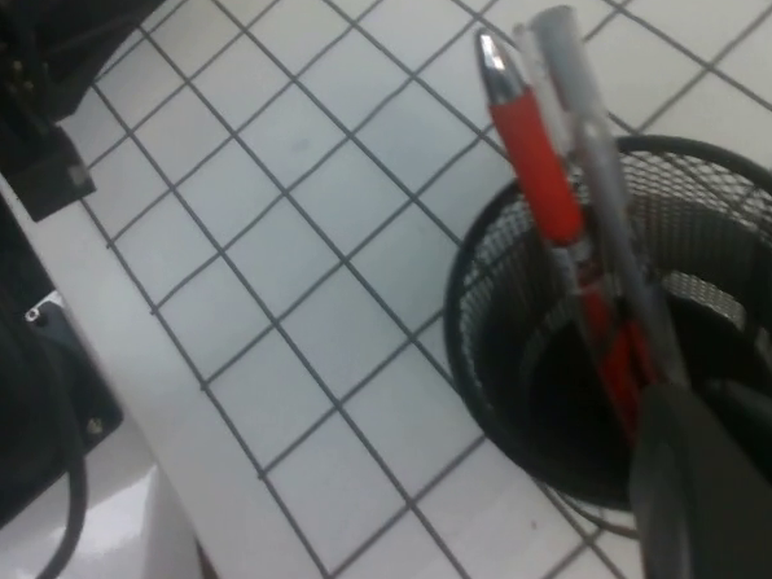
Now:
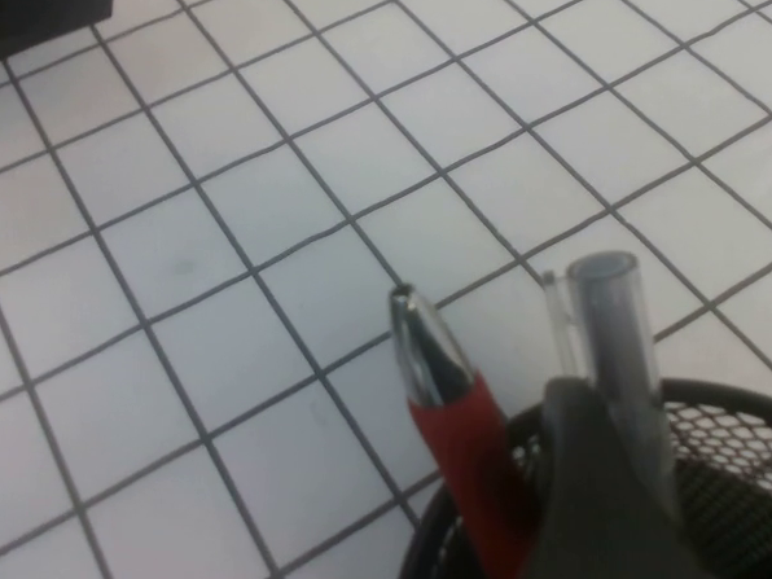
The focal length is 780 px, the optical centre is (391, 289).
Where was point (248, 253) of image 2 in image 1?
[343, 122]
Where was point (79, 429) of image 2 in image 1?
[261, 272]
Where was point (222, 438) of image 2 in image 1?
[355, 257]
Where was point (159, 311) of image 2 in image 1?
[293, 181]
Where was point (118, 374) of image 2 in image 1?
[277, 231]
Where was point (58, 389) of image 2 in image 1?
[241, 248]
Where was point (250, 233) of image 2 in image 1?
[342, 107]
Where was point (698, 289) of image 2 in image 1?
[700, 57]
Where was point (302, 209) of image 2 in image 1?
[376, 77]
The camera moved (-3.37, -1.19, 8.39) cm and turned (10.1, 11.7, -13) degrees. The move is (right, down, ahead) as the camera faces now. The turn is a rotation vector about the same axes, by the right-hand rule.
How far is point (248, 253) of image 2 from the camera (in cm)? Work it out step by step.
Match in image 1: (343, 122)
Lens distortion: small
Corrected for the turn = (343, 122) rotated by (-10.1, -11.7, 13) degrees = (207, 234)
Shift in x = 207 - 248 = -41 px
Pixels from centre = 207 - 391 = -184 px
Depth = (focal length * move right - pixels from centre * move ahead) / shift = (780 * (-3.37) - (-184) * 8.39) / (-41) = (-2628.6 - (-1543.76)) / (-41) = -1084.84 / (-41) = 26.5 cm
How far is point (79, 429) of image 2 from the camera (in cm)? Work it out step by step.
Match in image 1: (261, 272)
Lens distortion: small
Corrected for the turn = (261, 272) rotated by (-10.1, -11.7, 13) degrees = (80, 363)
Shift in y = 363 - 429 = -66 px
Pixels from centre = 363 - 289 = 74 px
Depth = (focal length * move down - pixels from centre * move ahead) / shift = (780 * (-1.19) - 74 * 8.39) / (-66) = (-928.2 - 620.86) / (-66) = -1549.06 / (-66) = 23.5 cm
